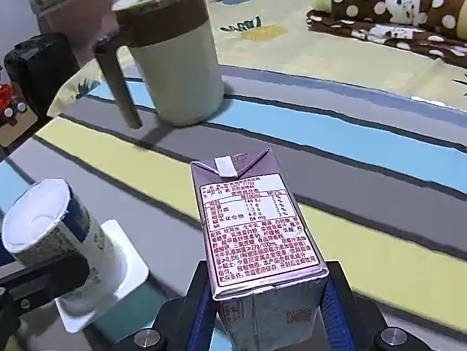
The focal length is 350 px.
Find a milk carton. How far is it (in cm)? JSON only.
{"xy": [260, 251], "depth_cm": 11.2}
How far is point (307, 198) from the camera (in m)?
0.24
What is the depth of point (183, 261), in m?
0.22
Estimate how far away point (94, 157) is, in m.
0.33
